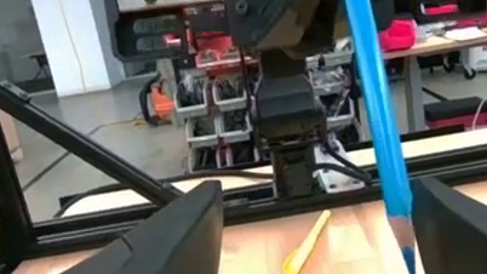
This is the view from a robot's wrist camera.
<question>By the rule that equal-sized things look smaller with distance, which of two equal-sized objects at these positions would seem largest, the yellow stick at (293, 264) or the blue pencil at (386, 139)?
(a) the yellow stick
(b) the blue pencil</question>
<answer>(b) the blue pencil</answer>
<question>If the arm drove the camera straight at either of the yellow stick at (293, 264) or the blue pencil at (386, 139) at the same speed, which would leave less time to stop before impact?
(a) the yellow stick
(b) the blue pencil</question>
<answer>(b) the blue pencil</answer>
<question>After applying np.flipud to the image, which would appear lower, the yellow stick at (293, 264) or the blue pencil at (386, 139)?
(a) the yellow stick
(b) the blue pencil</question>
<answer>(b) the blue pencil</answer>
